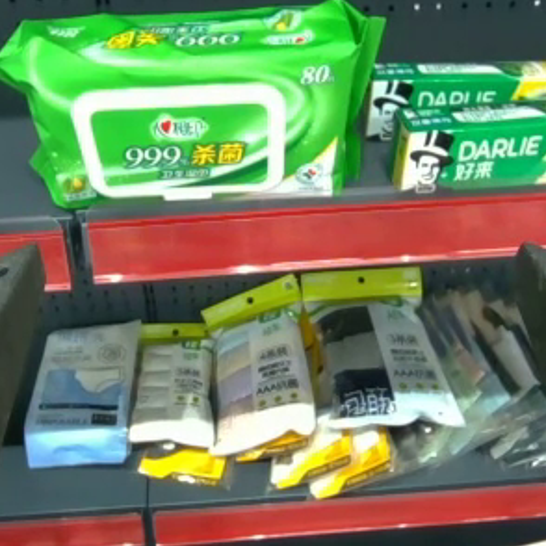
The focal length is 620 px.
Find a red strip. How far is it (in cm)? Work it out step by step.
Position in the image: (409, 231)
Edges: (455, 200), (459, 257)
Size in the image = sqrt((459 - 455)**2 + (257 - 200)**2) = 57 px
Actual size ~ 3.8 cm
Depth = focal length * actual size / size in the image = 620 * 3.8 / 57 = 41.3 cm
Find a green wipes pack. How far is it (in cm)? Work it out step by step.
Position in the image: (195, 106)
Edges: (34, 117), (365, 94)
Size in the image = sqrt((365 - 34)**2 + (117 - 94)**2) = 332 px
Actual size ~ 18.2 cm
Depth = focal length * actual size / size in the image = 620 * 18.2 / 332 = 34.0 cm
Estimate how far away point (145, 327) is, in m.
0.828
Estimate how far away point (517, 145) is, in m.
0.389
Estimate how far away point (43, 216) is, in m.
0.387
